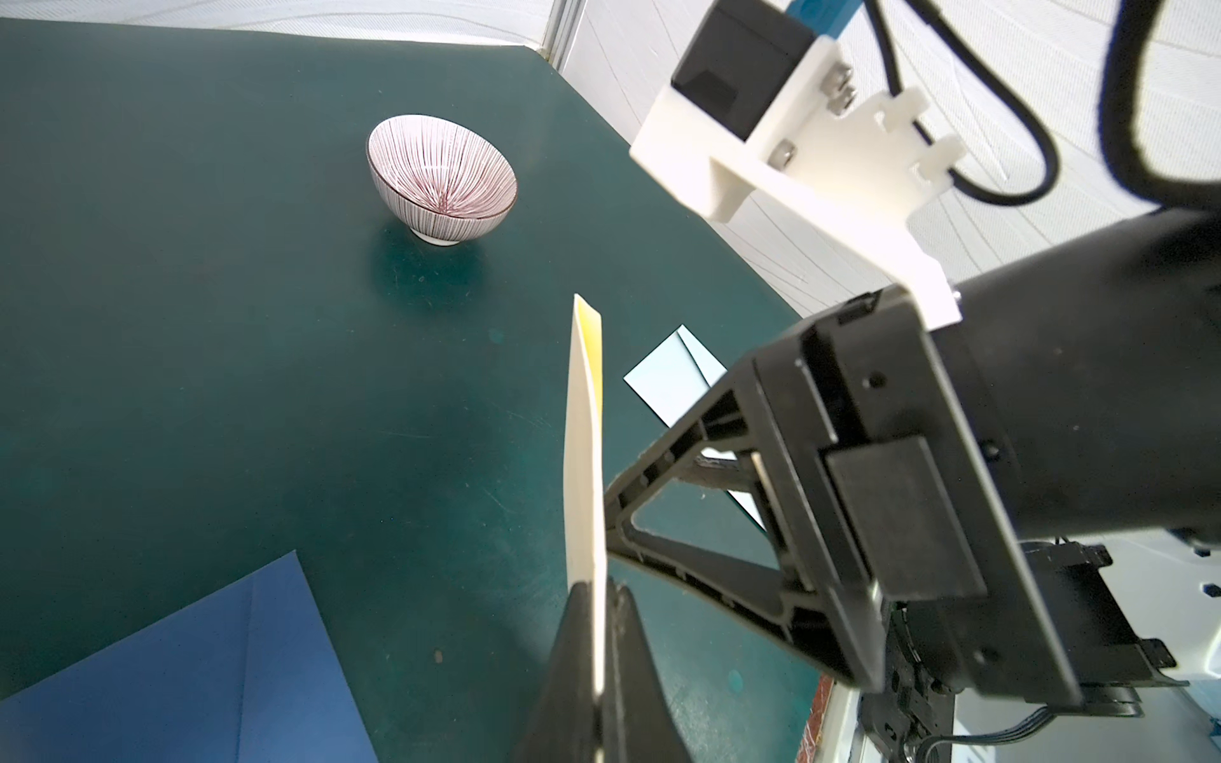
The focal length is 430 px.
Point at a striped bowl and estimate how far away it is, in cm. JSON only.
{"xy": [442, 176], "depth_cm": 37.6}
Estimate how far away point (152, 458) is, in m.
0.211
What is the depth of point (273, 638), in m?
0.196
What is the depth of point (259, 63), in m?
0.387
